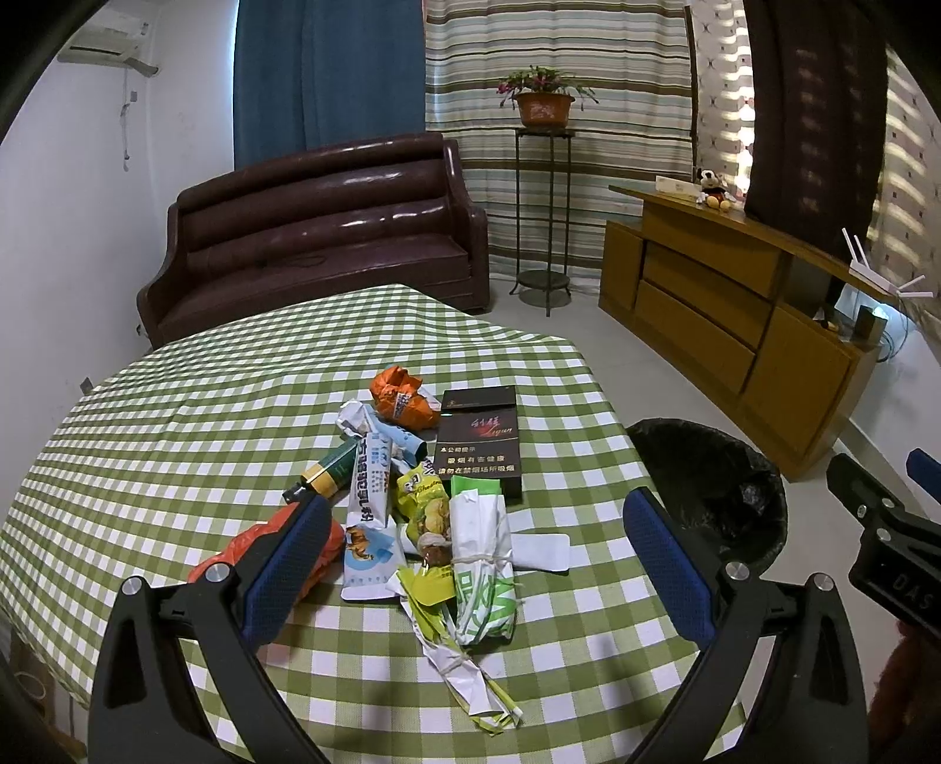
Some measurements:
Which half of the picture (left or right) would you mask so that the part of the wooden sideboard @ (720, 292) disappears? right
With focus locked on the green-white packet @ (481, 548), does the orange wrapper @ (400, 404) sit behind the focus or in front of the focus? behind the focus
